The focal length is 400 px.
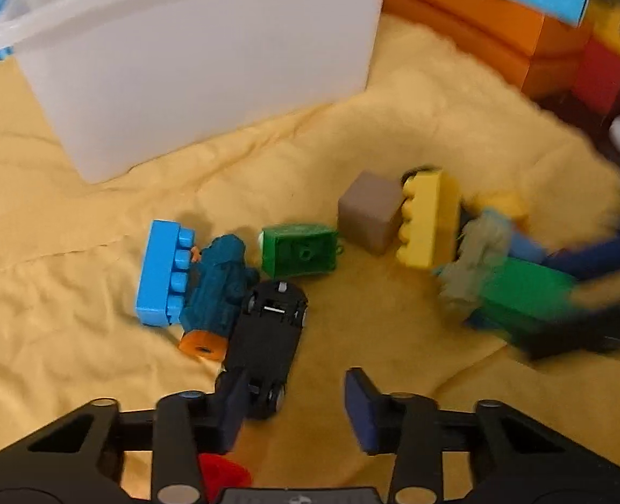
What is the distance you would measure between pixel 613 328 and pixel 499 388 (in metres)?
0.084

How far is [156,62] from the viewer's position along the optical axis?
0.683 feet

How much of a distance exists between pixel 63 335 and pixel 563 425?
10.27 inches

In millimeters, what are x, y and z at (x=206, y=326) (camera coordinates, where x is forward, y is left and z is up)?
(170, 45, -32)

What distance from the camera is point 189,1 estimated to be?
0.185 metres

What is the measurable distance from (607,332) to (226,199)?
0.205 meters

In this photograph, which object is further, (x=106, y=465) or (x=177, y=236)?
(x=177, y=236)

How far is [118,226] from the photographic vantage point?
0.223 metres

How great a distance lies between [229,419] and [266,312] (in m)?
0.080

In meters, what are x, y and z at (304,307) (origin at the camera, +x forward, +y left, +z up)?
(0.185, 0.003, -0.026)

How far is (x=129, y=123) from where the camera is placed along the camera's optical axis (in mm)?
232

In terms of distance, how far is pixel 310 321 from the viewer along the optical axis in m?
0.194

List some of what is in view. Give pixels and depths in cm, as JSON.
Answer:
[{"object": "yellow cloth", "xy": [0, 238], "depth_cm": 21.7}, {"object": "white bin", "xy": [200, 28], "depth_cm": 20.3}, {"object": "black toy car", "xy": [270, 334], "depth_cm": 17.5}, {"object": "red brick", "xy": [220, 477], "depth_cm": 13.3}]

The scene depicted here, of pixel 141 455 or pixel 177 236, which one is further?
pixel 177 236

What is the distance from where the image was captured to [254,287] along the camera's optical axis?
0.192 meters

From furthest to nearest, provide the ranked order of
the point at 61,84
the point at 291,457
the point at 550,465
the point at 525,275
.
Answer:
the point at 61,84 > the point at 291,457 > the point at 525,275 > the point at 550,465

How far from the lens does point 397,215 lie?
0.680 ft

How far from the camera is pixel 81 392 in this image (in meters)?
0.162
